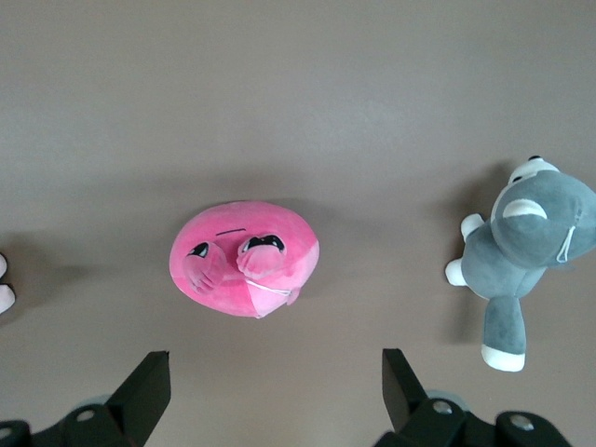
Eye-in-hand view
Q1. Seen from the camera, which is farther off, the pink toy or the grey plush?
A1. the grey plush

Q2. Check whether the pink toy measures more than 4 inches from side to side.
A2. yes

